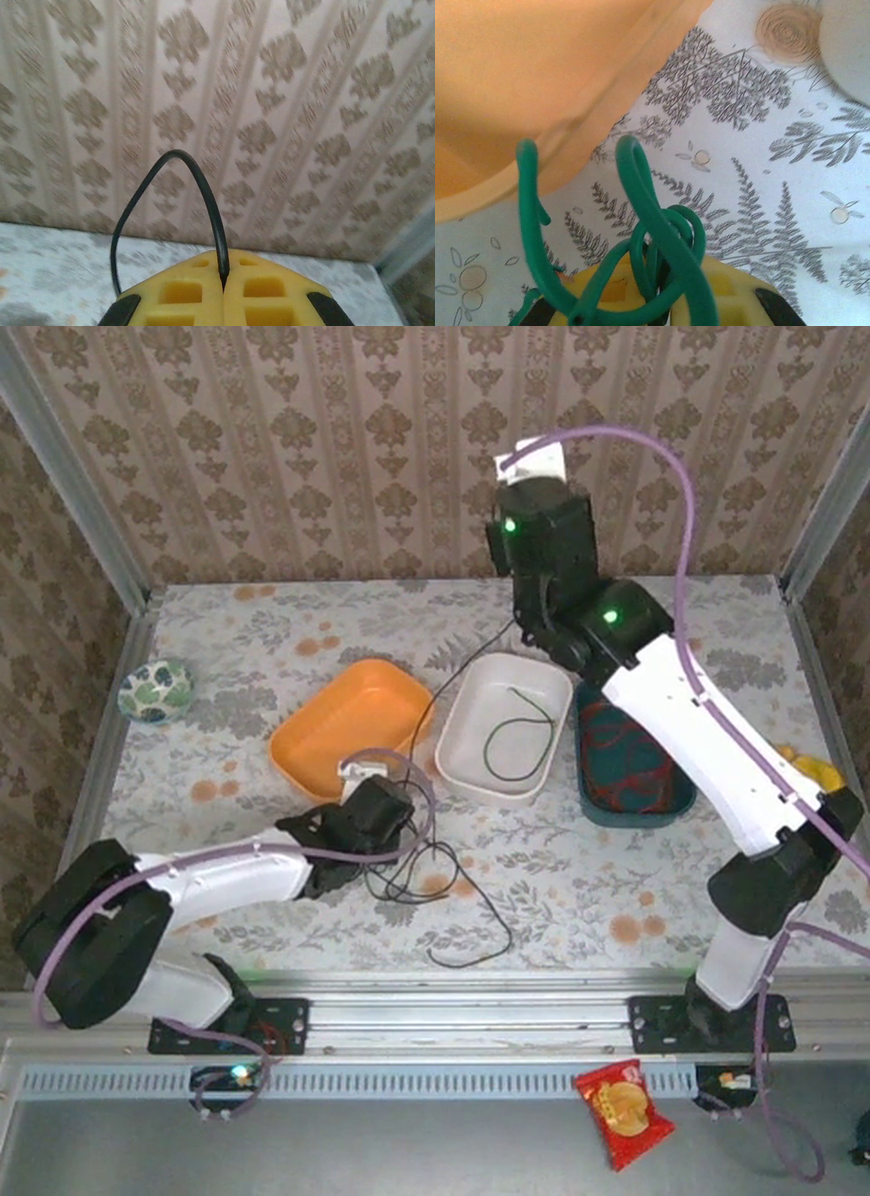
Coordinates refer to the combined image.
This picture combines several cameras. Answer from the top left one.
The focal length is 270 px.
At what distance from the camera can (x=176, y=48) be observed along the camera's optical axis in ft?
1.201

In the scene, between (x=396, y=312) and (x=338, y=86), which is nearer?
(x=338, y=86)

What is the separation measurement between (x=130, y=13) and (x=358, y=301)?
69.0 centimetres

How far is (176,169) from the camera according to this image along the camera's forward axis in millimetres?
495

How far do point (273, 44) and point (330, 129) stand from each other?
0.576 feet

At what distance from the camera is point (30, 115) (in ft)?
1.397

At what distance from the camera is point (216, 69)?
0.385m

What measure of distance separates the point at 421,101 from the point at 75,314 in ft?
2.196

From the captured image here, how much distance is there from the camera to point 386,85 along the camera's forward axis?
399 millimetres

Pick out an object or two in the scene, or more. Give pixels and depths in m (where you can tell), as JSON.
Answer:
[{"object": "black cable", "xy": [198, 173]}, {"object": "patterned wall", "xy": [272, 102], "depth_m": 0.416}]

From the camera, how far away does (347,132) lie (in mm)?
449

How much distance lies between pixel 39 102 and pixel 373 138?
0.554 meters

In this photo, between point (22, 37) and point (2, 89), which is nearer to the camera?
point (22, 37)

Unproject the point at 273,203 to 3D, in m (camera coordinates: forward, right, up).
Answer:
(0.553, 0.114, -0.086)

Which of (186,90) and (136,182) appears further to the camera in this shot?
(136,182)

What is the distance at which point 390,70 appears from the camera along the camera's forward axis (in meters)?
0.385

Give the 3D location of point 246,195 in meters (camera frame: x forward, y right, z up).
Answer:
(0.536, 0.054, -0.065)

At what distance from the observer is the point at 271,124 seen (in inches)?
17.31
